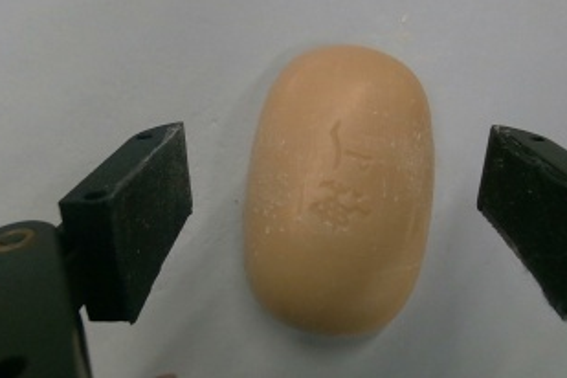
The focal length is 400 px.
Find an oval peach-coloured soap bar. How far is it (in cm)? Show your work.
Location: (340, 177)
Opposite edges: (323, 333), (355, 46)
Size in pixels = √((355 − 323)² + (333 − 46)²) = 289 px
Actual size ≈ 9.2 cm
Distance from the camera = focal length × actual size / size in pixels = 400 × 9.2 / 289 = 12.7 cm
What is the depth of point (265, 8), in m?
0.155
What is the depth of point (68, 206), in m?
0.070
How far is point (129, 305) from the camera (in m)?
0.076
